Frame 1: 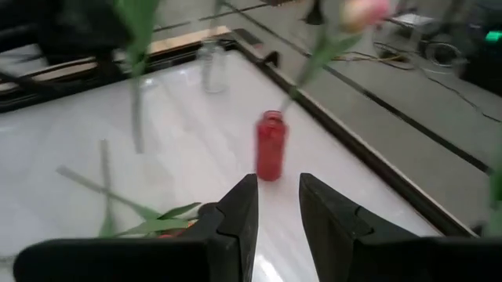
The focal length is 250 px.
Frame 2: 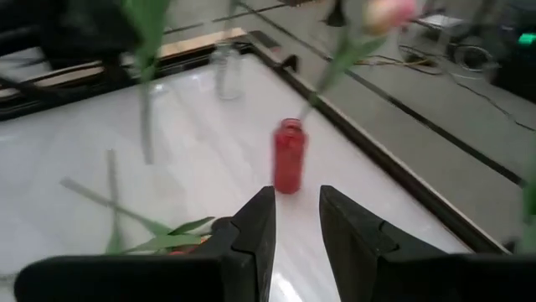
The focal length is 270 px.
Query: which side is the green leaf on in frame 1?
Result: Left
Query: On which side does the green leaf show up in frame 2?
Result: Left
